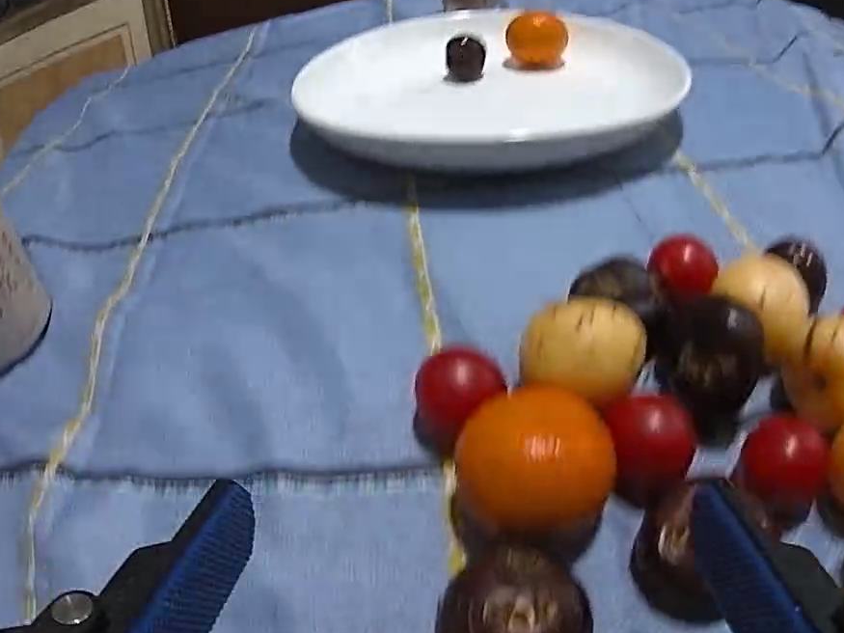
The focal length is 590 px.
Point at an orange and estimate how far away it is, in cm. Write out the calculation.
Position in the image: (534, 452)
Edges: (456, 470), (612, 448)
Apparent span = √((612 - 456)² + (470 - 448)²) = 158 px
Real span ≈ 4.3 cm
Depth = focal length · real span / apparent span = 590 · 4.3 / 158 = 16.1 cm
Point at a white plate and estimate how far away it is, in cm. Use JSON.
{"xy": [379, 95], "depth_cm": 38.7}
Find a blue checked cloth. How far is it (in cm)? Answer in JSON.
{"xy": [239, 325], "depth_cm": 24.3}
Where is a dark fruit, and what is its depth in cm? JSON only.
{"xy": [513, 621], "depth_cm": 13.1}
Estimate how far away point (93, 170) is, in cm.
37.0
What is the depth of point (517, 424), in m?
0.16
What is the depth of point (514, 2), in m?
0.57
